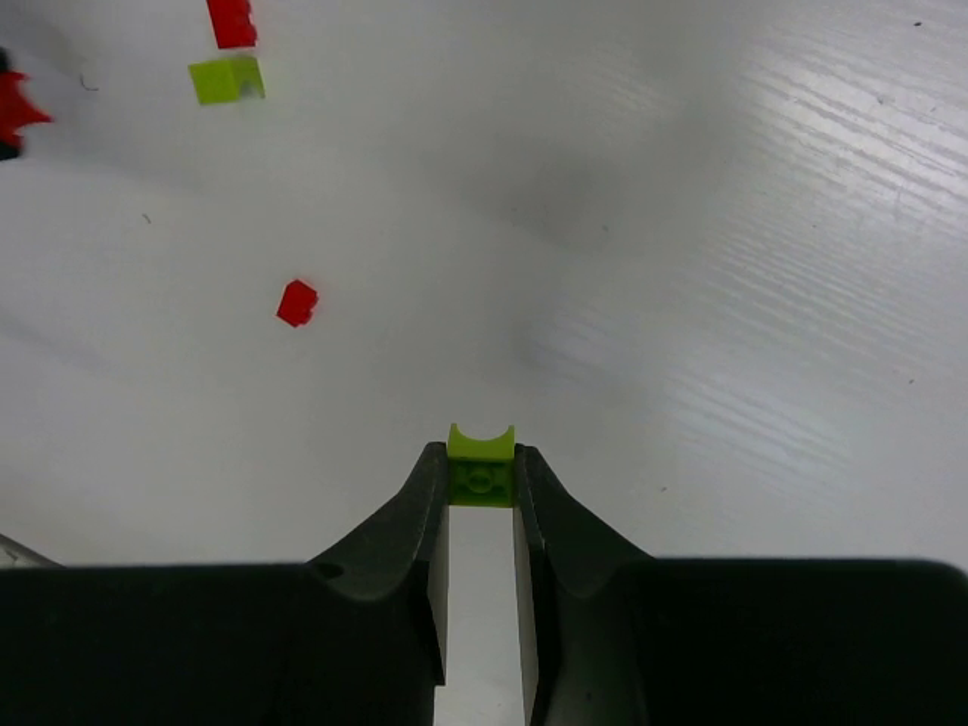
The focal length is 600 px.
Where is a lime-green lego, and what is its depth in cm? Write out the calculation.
Location: (223, 79)
Edge pixels: (193, 86), (260, 74)
Span in pixels = √((260 - 193)² + (86 - 74)²) = 68 px
Physical span ≈ 2.2 cm
Depth = focal length × physical span / span in pixels = 600 × 2.2 / 68 = 19.4 cm
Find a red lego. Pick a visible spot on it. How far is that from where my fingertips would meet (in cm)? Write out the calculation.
Where the fingertips would meet: at (483, 457), depth ≈ 14.9 cm
Red lego: at (300, 298), depth ≈ 23.7 cm
Forward = object depth - fingertip depth = 23.7 - 14.9 = 8.8 cm
Right of the fingertips ≈ -7.5 cm
Down from the fingertips ≈ -5.0 cm
Straight-line distance = √(forward² + right² + down²) = √(8.8² + (-7.5)² + (-5.0)²) = 12.6 cm
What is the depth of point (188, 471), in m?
0.309
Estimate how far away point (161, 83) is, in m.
0.217
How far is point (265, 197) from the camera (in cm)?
22.5
